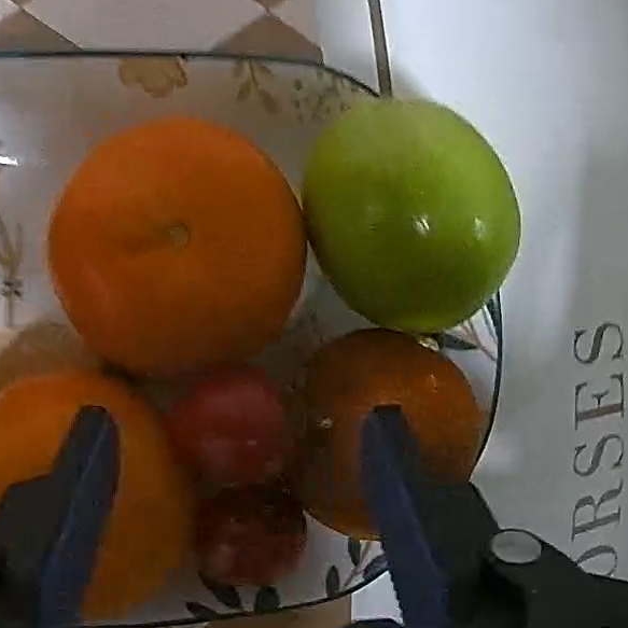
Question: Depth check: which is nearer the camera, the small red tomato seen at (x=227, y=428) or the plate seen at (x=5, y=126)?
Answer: The small red tomato.

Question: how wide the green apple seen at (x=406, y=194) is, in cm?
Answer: 5.2 centimeters.

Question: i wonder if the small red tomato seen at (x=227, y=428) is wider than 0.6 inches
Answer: Yes.

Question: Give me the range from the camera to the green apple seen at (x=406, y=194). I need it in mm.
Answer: 150 millimeters.

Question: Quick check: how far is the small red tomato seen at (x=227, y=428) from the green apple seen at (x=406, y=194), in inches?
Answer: 2.7 inches.

